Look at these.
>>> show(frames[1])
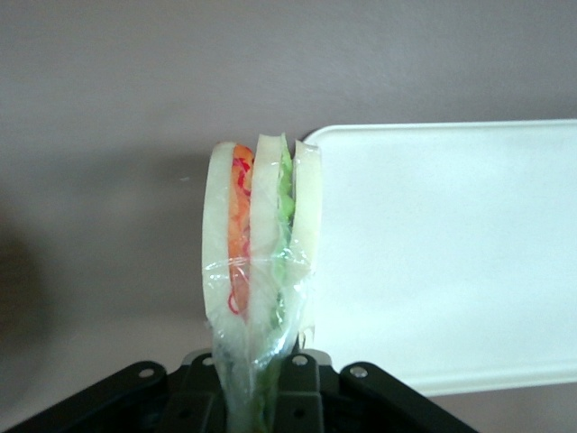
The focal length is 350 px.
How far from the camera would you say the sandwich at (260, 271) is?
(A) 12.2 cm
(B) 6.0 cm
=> (A)
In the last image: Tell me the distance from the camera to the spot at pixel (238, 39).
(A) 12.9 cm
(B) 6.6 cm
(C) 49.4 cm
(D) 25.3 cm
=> (D)
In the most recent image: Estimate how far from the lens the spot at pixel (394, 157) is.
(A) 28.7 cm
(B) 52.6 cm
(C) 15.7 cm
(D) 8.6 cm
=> (A)
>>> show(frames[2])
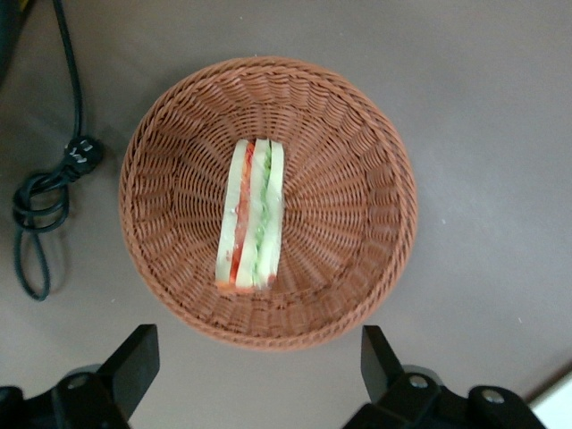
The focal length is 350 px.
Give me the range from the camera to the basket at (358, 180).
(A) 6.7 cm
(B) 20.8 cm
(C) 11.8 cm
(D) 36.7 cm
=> (D)
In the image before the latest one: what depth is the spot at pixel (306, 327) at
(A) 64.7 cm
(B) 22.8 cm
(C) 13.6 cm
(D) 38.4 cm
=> (C)
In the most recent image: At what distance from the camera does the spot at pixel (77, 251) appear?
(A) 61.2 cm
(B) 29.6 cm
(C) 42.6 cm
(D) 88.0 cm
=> (C)
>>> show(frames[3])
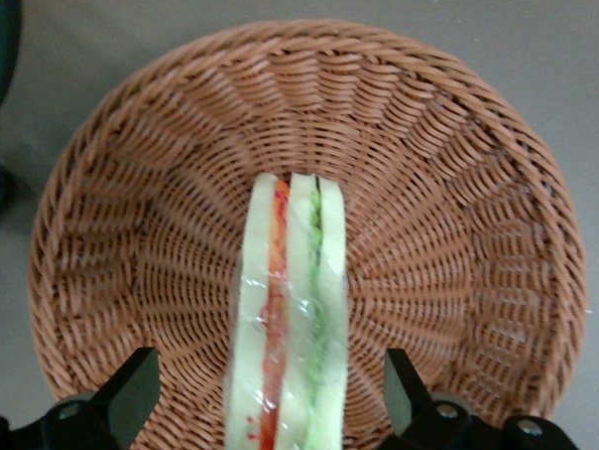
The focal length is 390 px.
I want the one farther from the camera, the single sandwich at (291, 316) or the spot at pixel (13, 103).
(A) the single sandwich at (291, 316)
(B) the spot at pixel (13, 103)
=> (B)
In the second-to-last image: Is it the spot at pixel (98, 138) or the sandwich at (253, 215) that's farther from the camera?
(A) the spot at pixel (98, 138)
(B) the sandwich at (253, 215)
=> (A)
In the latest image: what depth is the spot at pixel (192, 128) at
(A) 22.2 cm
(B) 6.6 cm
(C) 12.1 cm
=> (A)
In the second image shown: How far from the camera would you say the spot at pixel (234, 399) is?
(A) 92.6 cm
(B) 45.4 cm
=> (B)
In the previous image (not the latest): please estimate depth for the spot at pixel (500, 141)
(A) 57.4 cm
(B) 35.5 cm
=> (B)
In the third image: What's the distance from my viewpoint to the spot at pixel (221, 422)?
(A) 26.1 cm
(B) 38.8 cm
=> (A)
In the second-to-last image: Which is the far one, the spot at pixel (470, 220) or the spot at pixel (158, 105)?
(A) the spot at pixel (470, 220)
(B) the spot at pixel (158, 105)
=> (A)
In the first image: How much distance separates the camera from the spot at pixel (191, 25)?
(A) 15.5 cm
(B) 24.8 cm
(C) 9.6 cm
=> (B)
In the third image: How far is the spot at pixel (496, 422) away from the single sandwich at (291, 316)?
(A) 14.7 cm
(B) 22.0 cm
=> (A)
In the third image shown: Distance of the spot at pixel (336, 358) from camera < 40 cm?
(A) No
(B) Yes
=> (B)
